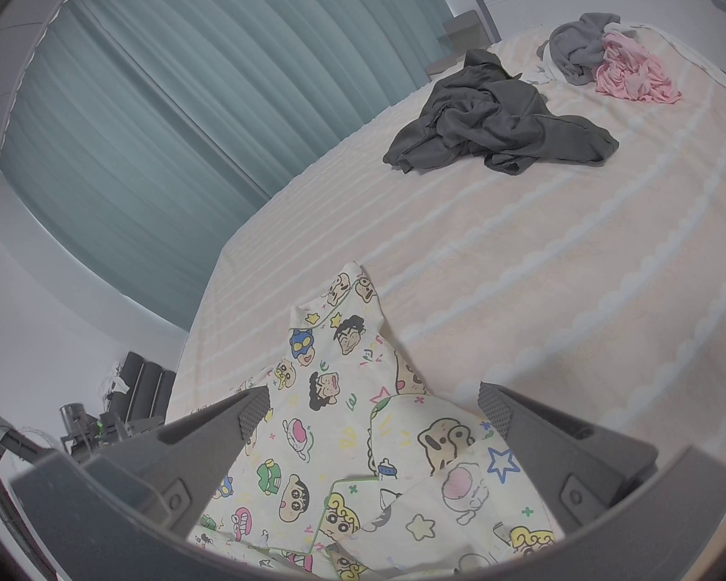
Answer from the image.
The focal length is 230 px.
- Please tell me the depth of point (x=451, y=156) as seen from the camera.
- 34.3 centimetres.
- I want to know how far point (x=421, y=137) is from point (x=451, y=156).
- It's about 7.6 centimetres.
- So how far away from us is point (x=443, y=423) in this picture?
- 15.5 centimetres, roughly.
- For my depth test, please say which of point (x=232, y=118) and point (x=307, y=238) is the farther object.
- Probably point (x=232, y=118).
